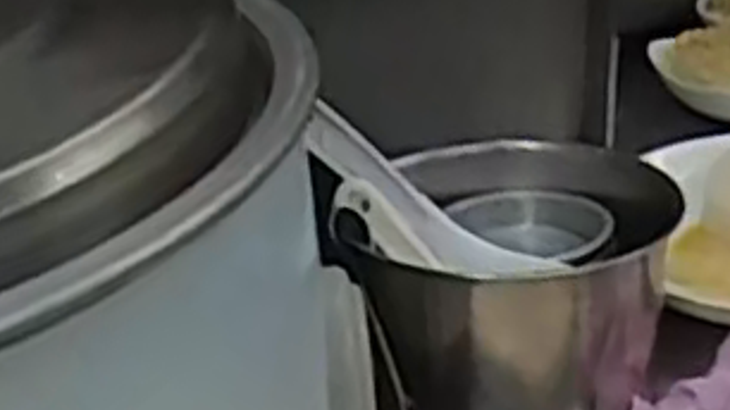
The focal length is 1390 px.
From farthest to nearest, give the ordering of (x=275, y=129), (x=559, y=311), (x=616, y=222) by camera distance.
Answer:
(x=616, y=222) > (x=559, y=311) > (x=275, y=129)

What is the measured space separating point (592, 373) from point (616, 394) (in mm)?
23

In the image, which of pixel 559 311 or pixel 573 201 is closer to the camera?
pixel 559 311

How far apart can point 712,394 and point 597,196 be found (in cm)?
14.1

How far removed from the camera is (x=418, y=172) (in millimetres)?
847

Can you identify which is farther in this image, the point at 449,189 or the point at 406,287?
the point at 449,189

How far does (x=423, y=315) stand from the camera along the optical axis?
0.732 m

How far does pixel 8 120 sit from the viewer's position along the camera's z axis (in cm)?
54.4

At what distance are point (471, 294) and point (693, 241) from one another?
0.267m

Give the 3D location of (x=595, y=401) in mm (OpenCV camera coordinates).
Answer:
(128, 110, 769)

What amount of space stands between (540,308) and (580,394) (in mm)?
76

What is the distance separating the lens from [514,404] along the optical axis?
0.766m

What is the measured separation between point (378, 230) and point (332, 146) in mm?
65

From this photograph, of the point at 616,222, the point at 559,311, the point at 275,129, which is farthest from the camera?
the point at 616,222

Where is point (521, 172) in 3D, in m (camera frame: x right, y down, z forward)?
(0.095, -0.020, 0.845)

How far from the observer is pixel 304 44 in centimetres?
58.5

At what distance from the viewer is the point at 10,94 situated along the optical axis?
0.542 metres

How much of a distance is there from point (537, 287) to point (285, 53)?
0.205 meters

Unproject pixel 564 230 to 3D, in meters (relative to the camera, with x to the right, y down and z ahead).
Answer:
(0.120, 0.015, 0.835)

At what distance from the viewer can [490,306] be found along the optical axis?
0.725 meters

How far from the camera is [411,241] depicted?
0.768 meters

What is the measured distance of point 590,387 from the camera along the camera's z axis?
0.766 meters
